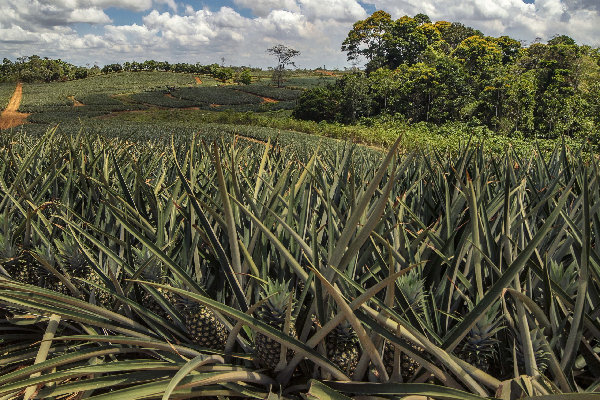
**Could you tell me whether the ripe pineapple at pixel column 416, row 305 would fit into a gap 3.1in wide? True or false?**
false

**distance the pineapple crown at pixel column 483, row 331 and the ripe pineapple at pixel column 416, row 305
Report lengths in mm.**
I get 190mm.

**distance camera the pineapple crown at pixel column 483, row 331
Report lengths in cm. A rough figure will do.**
Estimated at 104cm.

